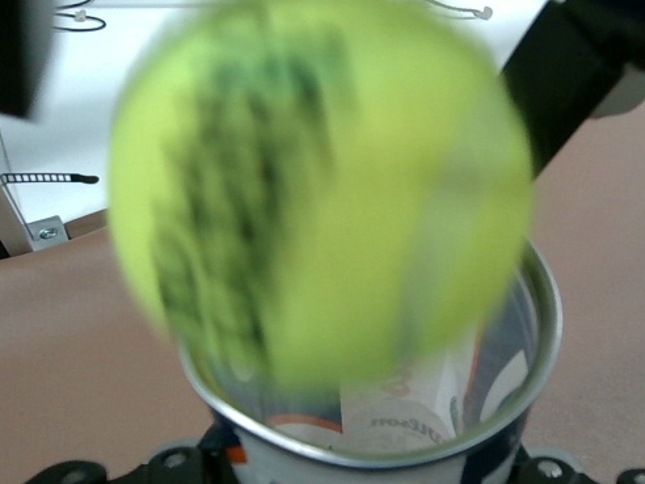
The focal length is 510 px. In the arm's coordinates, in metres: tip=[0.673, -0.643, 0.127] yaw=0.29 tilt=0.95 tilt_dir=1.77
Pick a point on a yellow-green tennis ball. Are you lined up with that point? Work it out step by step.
Yellow-green tennis ball: at (320, 175)
Spot straight below the gripper: (366, 432)
Gap right in the image ~ -0.013 m
Gap up in the image ~ -0.017 m (as if seen from straight overhead; perspective puts the point's pixel above the landing spot)
Image right, in the arm's axes = (cos(yaw), sin(yaw)) = (cos(0.29), sin(0.29)) = (0.958, 0.286)
Image up, in the arm's axes = (-sin(yaw), cos(yaw)) = (-0.286, 0.958)
Move = gap right * image right + gap up * image up = -0.013 * (0.958, 0.286) + (-0.017) * (-0.286, 0.958) = (-0.008, -0.020) m
New position = tip + move = (0.673, -0.643) + (-0.008, -0.020) = (0.665, -0.663) m
Distance to move = sqrt((-0.008)**2 + (-0.020)**2) = 0.022 m
Lined up (within 0.02 m)? 0.022 >= 0.02, so no
